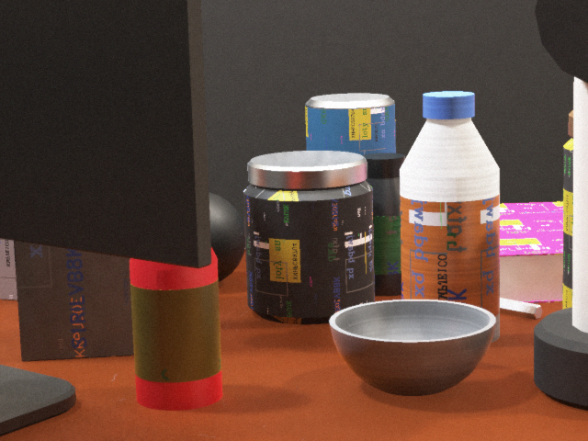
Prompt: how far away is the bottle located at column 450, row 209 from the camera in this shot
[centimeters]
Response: Estimated at 83.4 centimetres.

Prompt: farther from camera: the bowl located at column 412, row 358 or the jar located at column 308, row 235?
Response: the jar

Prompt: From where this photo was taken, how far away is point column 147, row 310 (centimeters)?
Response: Around 74.4 centimetres.

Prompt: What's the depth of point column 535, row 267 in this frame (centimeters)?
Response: Somewhere near 94.5 centimetres.

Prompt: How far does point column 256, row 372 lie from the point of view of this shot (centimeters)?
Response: It's roughly 81.3 centimetres from the lens.

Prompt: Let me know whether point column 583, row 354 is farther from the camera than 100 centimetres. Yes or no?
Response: no

